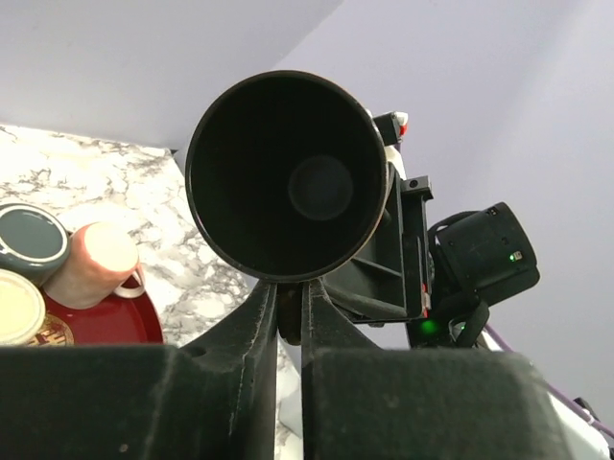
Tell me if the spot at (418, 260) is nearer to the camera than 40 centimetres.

yes

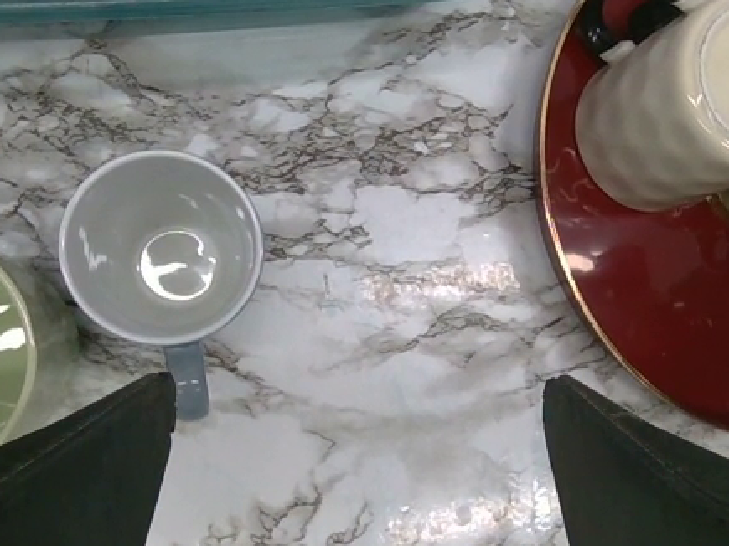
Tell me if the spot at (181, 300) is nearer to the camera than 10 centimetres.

no

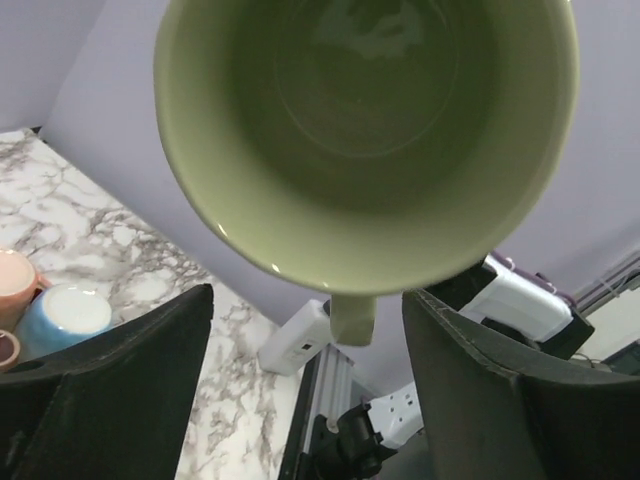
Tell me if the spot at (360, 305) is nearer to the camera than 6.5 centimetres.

no

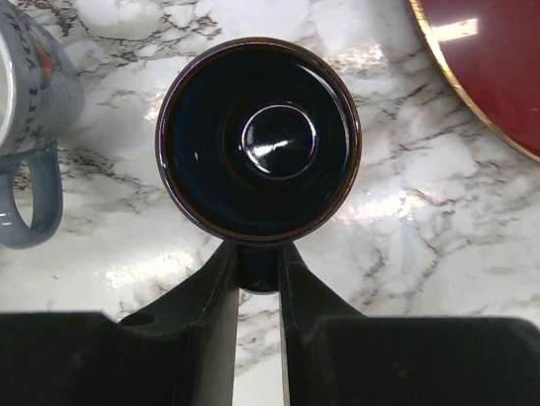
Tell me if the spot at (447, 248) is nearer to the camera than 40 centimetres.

yes

